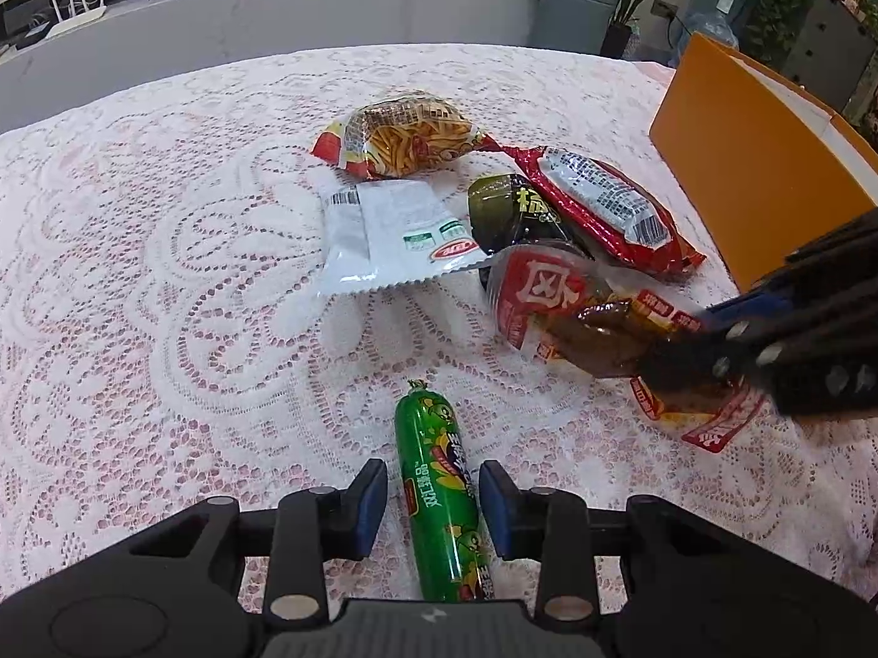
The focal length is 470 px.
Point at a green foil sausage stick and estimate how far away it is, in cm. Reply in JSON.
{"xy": [441, 499], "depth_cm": 14.0}
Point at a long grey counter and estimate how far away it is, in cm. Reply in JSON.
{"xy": [257, 13], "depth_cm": 98.2}
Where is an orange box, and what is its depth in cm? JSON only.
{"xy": [743, 163], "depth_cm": 24.0}
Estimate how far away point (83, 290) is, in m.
0.192
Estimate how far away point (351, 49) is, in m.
0.379
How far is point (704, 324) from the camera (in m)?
0.153
